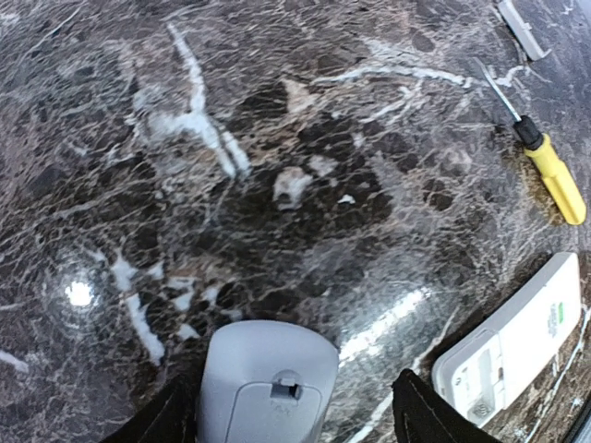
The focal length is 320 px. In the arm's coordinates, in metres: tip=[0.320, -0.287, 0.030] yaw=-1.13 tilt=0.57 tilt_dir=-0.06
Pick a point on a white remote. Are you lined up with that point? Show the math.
White remote: at (512, 351)
Going straight down, the gripper lands at: (295, 390)
Gap right in the image ≈ 0.117 m
Gap up in the image ≈ -0.011 m (measured in the arm's xy plane; from this camera angle, the point appears above the landing spot)
Image right, in the arm's axes = (cos(yaw), sin(yaw)) = (cos(-1.13), sin(-1.13)) = (0.427, -0.904)
Image up, in the arm's axes = (-sin(yaw), cos(yaw)) = (0.904, 0.427)
Move = gap right × image right + gap up × image up = 0.117 × (0.427, -0.904) + (-0.011) × (0.904, 0.427) = (0.040, -0.110) m
New position = tip + move = (0.320, -0.287) + (0.040, -0.110) = (0.360, -0.397) m
Length of the move = √(0.040² + (-0.110)²) = 0.117 m
Lined up (within 0.02 m)? 0.117 ≥ 0.02, so no
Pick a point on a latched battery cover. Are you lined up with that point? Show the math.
Latched battery cover: at (268, 397)
Going straight down, the gripper lands at: (295, 390)
Gap right in the image ≈ -0.010 m
Gap up in the image ≈ 0.002 m
Image right, in the arm's axes = (cos(yaw), sin(yaw)) = (cos(-1.13), sin(-1.13)) = (0.427, -0.904)
Image up, in the arm's axes = (-sin(yaw), cos(yaw)) = (0.904, 0.427)
Move = gap right × image right + gap up × image up = -0.010 × (0.427, -0.904) + 0.002 × (0.904, 0.427) = (-0.002, 0.010) m
New position = tip + move = (0.320, -0.287) + (-0.002, 0.010) = (0.318, -0.277) m
Length of the move = √((-0.002)² + 0.010²) = 0.010 m
Lined up (within 0.02 m)? 0.010 < 0.02, so yes
